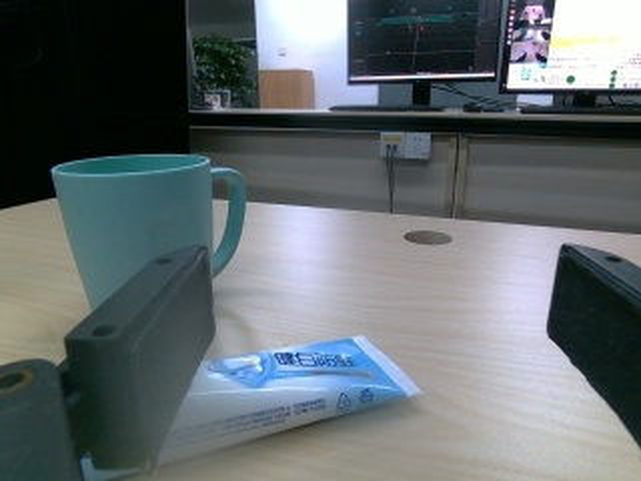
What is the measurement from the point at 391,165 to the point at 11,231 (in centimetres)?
119.3

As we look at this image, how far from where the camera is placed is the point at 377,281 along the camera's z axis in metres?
0.343

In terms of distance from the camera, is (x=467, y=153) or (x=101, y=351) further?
(x=467, y=153)

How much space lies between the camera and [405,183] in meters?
1.509

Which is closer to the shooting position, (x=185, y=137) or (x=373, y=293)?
(x=373, y=293)

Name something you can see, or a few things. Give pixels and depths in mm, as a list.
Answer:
- tube (289, 387): 185 mm
- mug (135, 213): 234 mm

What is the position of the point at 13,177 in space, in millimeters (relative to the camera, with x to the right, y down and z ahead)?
(-893, -184, 1309)

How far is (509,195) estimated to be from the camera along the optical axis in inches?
55.44

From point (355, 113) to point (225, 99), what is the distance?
42.09 inches

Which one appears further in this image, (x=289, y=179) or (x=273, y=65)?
(x=273, y=65)

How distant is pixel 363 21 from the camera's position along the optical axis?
5.717 ft

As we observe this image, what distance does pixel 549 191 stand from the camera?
1361mm

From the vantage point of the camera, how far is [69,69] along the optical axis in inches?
51.15

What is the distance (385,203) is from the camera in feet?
5.071

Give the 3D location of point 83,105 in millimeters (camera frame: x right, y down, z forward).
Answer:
(-705, -404, 1331)

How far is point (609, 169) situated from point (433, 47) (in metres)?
0.795

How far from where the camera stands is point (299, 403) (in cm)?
18.2

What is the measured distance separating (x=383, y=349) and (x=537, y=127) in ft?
3.340
